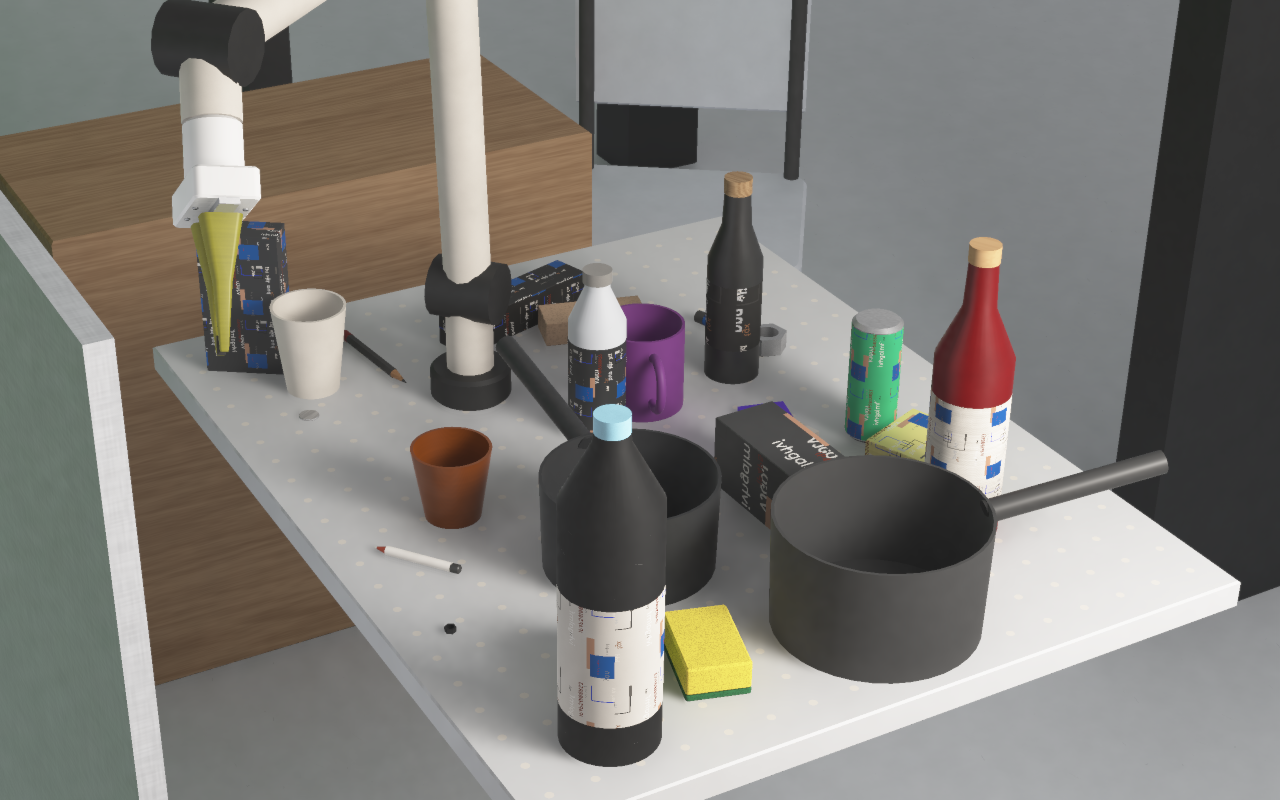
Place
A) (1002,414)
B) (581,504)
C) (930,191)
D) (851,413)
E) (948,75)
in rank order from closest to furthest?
(581,504)
(1002,414)
(851,413)
(930,191)
(948,75)

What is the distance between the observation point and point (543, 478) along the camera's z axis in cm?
206.4

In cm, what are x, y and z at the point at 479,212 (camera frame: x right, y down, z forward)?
(-16.3, -19.0, 224.4)

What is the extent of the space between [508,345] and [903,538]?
17.38 inches

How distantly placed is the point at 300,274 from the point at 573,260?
0.741m

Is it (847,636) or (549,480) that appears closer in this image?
(847,636)

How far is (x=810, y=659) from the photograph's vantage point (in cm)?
194.8

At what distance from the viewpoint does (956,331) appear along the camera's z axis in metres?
2.043

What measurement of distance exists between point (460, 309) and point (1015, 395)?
223.1 centimetres

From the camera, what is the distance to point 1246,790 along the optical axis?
129.18 inches

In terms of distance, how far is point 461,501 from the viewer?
2.119 m

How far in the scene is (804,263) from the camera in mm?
4824

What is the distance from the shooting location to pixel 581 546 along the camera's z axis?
68.02 inches

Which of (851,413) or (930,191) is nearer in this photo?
(851,413)

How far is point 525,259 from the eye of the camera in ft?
11.359

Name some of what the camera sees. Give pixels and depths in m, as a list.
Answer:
- bottle [610, 599]: 1.744 m

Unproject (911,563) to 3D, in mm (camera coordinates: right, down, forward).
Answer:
(256, 154, 2086)

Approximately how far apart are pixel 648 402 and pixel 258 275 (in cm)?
43.6
